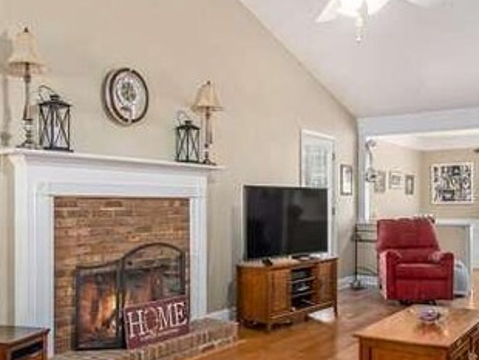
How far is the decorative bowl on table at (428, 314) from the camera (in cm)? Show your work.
Opposite edges: (415, 314), (445, 314)
Actual size ≈ 19.5 cm
Size in the image = 445 - 415 = 30 px
Focal length ≈ 550 px
Depth = focal length × actual size / size in the image = 550 × 19.5 / 30 = 357.5 cm
